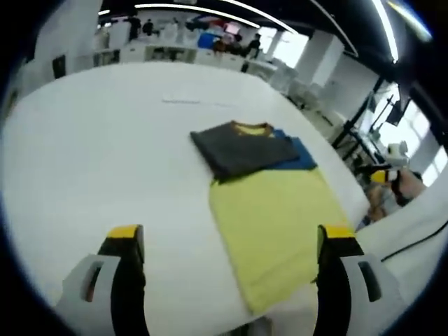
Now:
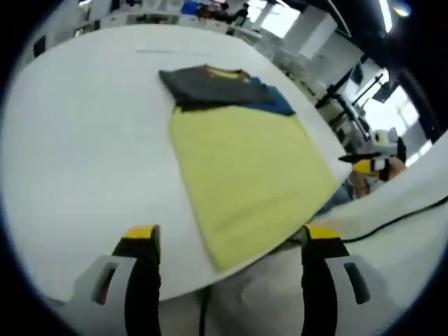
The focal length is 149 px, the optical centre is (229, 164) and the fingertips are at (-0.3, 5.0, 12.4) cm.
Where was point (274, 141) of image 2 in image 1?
[298, 202]
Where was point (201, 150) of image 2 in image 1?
[239, 223]
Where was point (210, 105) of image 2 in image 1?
[243, 174]
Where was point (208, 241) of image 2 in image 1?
[246, 293]
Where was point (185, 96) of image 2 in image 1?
[221, 169]
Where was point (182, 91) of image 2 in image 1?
[217, 162]
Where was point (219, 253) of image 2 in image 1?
[254, 303]
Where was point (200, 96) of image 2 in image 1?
[234, 167]
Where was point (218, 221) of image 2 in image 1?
[254, 279]
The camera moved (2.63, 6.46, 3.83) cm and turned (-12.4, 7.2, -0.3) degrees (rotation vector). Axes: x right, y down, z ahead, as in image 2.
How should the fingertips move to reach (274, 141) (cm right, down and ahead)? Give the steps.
Same point in image 1: (298, 202)
Lens distortion: too large to triangulate
Estimated depth ≈ 29.6 cm
Right of the camera ≈ 9.1 cm
Down from the camera ≈ -4.8 cm
From the fingertips = (right, down, depth) - fingertips = (9.1, -4.8, 29.6) - (-0.3, 5.0, 12.4) = (9.4, -9.8, 17.2) cm
If I closed now, would that point be between the fingertips? no
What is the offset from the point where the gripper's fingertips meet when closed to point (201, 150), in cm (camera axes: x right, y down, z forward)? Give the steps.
Same point in image 1: (239, 223)
Lens distortion: too large to triangulate
Estimated depth ≈ 21.1 cm
Right of the camera = (x - centre x) * depth / focal length = (201 - 229) * 21.1 / 149 = -4.0 cm
Down from the camera = (y - centre y) * depth / focal length = (150 - 164) * 21.1 / 149 = -2.0 cm
From the fingertips = (right, down, depth) - fingertips = (-4.0, -2.0, 21.1) - (-0.3, 5.0, 12.4) = (-3.7, -7.0, 8.7) cm
If I closed now, would that point be between the fingertips? no
